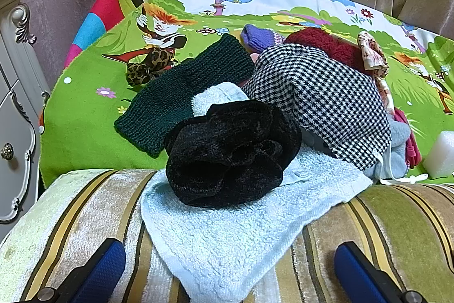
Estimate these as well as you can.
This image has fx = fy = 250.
Compared with the black velvet scrunchie seen at (229, 151), the leopard-print scrunchie seen at (147, 68) sits to the left in the photo.
Horizontal move in the image needed to bring the leopard-print scrunchie seen at (147, 68) to the pale blue towel seen at (233, 241): right.
For the leopard-print scrunchie seen at (147, 68) versus the pale blue towel seen at (233, 241) in the camera frame, the vertical direction is up.
